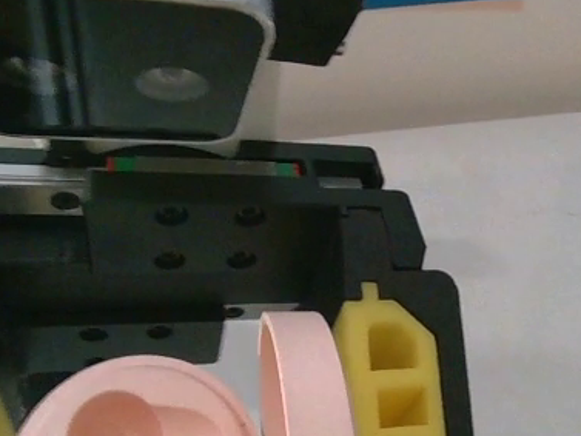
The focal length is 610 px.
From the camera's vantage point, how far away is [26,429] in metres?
0.097

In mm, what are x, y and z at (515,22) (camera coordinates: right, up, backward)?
(273, 237, -725)

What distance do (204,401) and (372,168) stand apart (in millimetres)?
69

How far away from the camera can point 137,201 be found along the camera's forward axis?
12.2cm

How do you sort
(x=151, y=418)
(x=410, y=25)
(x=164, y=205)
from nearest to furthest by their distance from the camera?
(x=151, y=418)
(x=164, y=205)
(x=410, y=25)

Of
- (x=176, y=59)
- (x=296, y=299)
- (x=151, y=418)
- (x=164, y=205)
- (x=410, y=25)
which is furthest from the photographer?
(x=410, y=25)

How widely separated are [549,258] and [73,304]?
1.645ft

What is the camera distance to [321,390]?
7.4 centimetres

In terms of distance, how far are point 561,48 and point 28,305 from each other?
77.2cm

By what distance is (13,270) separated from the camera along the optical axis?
126mm

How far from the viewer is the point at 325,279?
133mm

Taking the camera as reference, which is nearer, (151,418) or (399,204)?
(151,418)

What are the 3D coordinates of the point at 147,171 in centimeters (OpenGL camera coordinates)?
(-2.9, 0.9, -12.8)

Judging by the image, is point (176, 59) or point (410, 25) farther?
point (410, 25)

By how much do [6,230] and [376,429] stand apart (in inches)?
3.35

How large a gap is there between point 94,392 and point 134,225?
37 millimetres

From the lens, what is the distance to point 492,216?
1.970 feet

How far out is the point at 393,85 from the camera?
2.496 feet

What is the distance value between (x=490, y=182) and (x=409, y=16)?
221 mm

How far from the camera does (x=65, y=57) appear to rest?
0.265ft

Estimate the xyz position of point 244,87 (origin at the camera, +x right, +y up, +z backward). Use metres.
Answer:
(-0.007, 0.019, -0.089)

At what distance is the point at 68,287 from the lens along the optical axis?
0.441 feet
